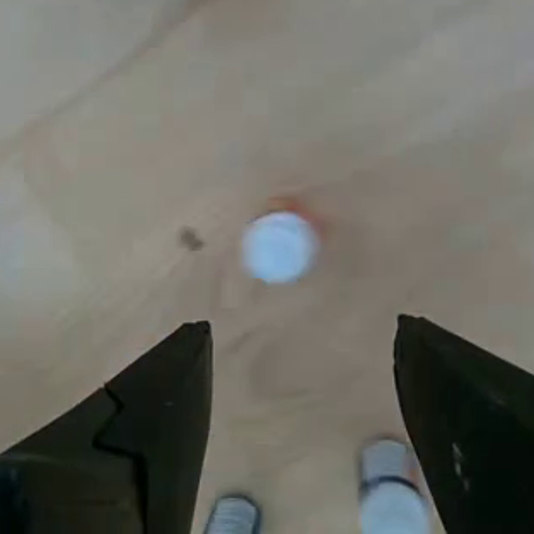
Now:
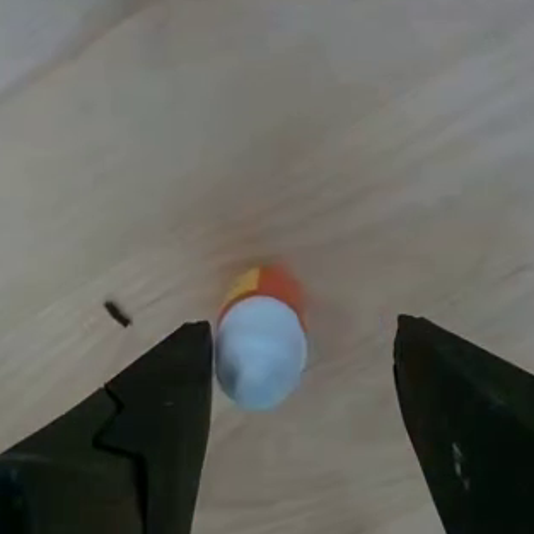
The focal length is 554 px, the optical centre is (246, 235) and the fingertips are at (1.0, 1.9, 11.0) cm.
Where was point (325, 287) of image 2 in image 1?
[348, 213]
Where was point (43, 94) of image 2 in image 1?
[130, 77]
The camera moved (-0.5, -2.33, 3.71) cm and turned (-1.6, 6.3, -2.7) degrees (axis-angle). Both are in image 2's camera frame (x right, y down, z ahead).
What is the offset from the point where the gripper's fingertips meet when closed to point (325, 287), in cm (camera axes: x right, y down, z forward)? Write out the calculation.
Same point in image 1: (348, 213)
Lens distortion: small
Without the rotation = (348, 213) rotated by (1.6, -6.3, 2.7) degrees = (287, 201)
Parallax in y = 201 - 287 = -86 px
Pixels from centre = 201 - 235 = -34 px
Depth = (focal length * move down - pixels from centre * move ahead) / parallax = (554 * (-2.33) - (-34) * 3.71) / (-86) = (-1290.82 - (-126.14)) / (-86) = -1164.68 / (-86) = 13.5 cm
Right of the camera = (x - centre x) * depth / focal length = (325 - 246) * 13.5 / 554 = 1.9 cm
Down from the camera = (y - centre y) * depth / focal length = (287 - 235) * 13.5 / 554 = 1.3 cm
From the fingertips = (right, down, depth) - fingertips = (1.9, 1.3, 13.5) - (1.0, 1.9, 11.0) = (0.9, -0.6, 2.5) cm
Between the fingers? no
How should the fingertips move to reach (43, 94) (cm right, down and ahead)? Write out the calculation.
Same point in image 1: (130, 77)
Lens distortion: small
Without the rotation = (130, 77) rotated by (1.6, -6.3, 2.7) degrees = (72, 48)
Parallax in y = 48 - 94 = -46 px
Pixels from centre = 48 - 235 = -187 px
Depth = (focal length * move down - pixels from centre * move ahead) / parallax = (554 * (-2.33) - (-187) * 3.71) / (-46) = (-1290.82 - (-693.77)) / (-46) = -597.05 / (-46) = 13.0 cm
Right of the camera = (x - centre x) * depth / focal length = (43 - 246) * 13.0 / 554 = -4.8 cm
Down from the camera = (y - centre y) * depth / focal length = (94 - 235) * 13.0 / 554 = -3.3 cm
From the fingertips = (right, down, depth) - fingertips = (-4.8, -3.3, 13.0) - (1.0, 1.9, 11.0) = (-5.8, -5.2, 2.0) cm
Between the fingers? no
